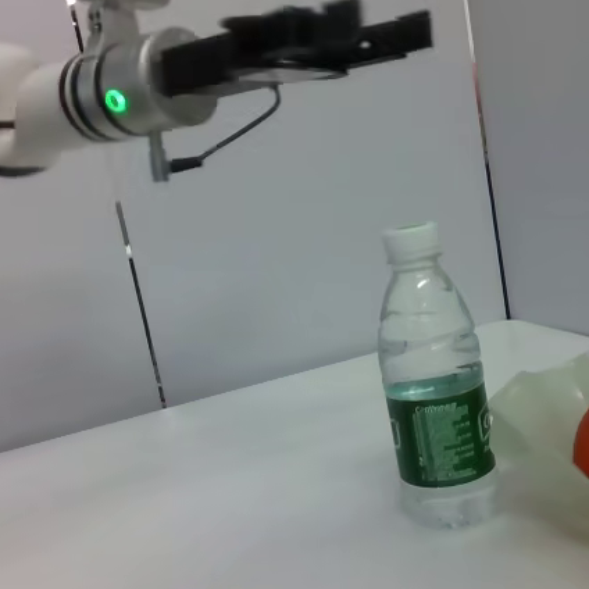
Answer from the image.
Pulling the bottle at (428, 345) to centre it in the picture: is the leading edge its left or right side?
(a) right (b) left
b
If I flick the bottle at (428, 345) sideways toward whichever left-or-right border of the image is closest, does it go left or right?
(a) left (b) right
b
